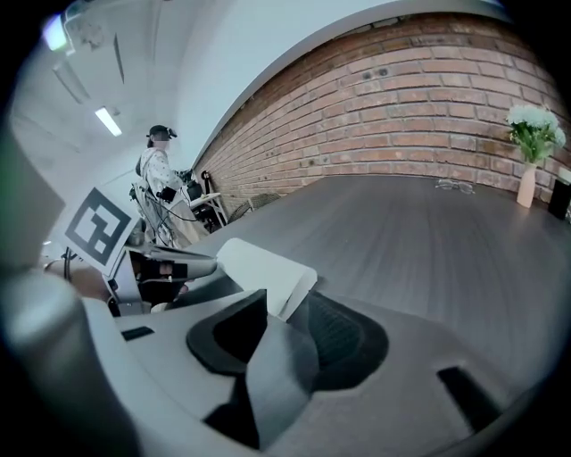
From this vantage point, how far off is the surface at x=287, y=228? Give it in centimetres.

The depth is 28.9 cm.

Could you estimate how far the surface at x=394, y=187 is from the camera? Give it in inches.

13.7 in, roughly.

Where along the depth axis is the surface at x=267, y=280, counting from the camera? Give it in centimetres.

14.6 cm.

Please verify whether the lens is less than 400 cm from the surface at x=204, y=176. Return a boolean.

true

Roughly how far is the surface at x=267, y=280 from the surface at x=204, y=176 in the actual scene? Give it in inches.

I'd say 110.6 in.

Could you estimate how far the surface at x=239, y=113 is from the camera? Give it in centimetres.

Estimated at 94.8 cm.

